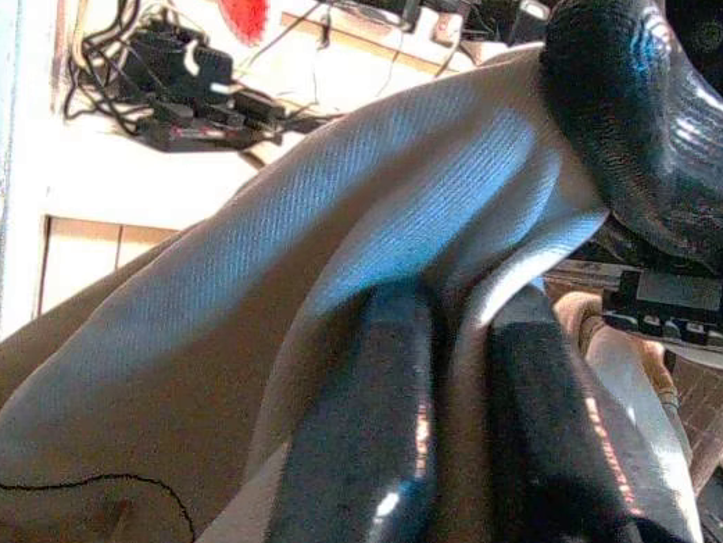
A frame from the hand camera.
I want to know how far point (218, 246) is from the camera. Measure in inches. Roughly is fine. 4
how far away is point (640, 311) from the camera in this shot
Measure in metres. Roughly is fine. 0.13
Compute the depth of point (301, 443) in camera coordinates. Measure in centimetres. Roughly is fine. 6
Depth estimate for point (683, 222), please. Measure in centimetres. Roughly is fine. 9
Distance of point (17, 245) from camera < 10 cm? no
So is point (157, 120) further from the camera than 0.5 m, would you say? yes
